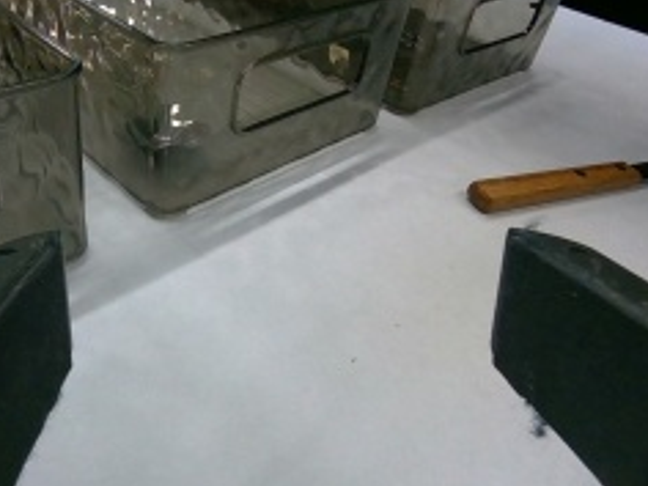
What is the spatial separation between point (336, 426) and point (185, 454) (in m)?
0.05

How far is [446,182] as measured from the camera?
0.31 m

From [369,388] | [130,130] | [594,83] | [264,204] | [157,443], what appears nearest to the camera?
[157,443]

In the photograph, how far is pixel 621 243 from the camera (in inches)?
11.48

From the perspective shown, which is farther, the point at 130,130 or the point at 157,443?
the point at 130,130

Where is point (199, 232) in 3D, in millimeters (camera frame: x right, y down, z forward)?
(-52, -4, 241)

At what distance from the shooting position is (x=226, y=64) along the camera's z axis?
0.22 m

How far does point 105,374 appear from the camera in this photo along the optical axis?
0.593ft

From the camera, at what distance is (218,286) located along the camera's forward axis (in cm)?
22.0

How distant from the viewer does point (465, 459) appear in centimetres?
18.6

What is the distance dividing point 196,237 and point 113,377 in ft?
0.24

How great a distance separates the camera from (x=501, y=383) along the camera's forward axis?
0.695 ft

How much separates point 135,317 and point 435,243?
13.2 centimetres

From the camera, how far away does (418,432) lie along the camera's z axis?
19.0cm

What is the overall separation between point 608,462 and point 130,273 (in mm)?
171

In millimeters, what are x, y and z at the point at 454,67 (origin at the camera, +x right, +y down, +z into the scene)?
(74, -103, 358)

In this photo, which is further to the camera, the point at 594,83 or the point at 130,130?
the point at 594,83
